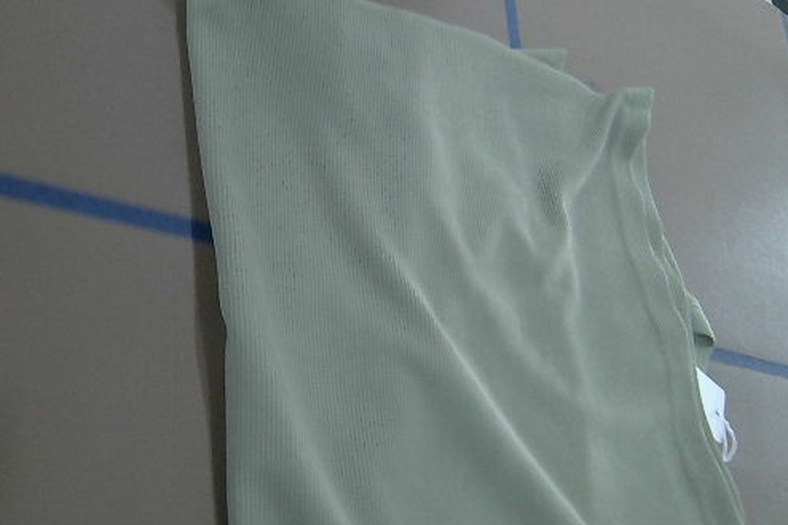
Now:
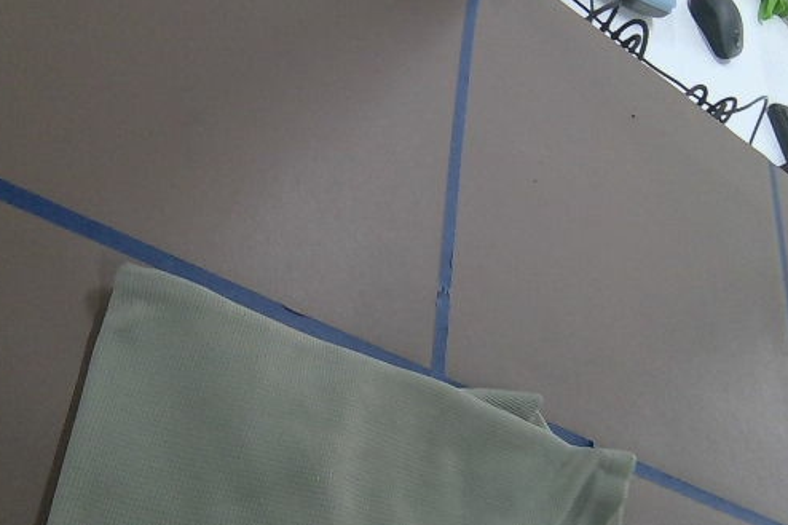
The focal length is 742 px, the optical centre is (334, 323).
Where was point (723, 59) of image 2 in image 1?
out of view
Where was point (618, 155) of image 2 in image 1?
[656, 33]
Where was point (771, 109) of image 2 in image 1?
out of view
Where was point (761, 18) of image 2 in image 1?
out of view
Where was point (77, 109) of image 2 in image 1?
[163, 91]
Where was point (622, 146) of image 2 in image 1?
[658, 21]
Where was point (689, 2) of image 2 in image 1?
out of view
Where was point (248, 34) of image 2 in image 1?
out of view
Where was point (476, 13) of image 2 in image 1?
out of view
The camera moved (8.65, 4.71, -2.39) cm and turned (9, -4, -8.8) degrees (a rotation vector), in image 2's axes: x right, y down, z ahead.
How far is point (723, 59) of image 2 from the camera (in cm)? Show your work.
Same point in image 1: out of view, so can't triangulate
Depth by eye ≈ 106.0 cm
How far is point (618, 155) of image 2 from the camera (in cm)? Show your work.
Same point in image 1: (656, 33)
Lens distortion: small
Without the rotation = (656, 33) rotated by (-9, 4, 8.8) degrees = (736, 208)
Disparity in x = 736 - 618 = 118 px
Pixels from centre = 736 - 334 = 402 px
Depth = (focal length · move right - pixels from centre · move ahead) / disparity = (742 · 8.65 - 402 · (-2.39)) / 118 = (6418.3 - (-960.78)) / 118 = 7379.08 / 118 = 62.5 cm
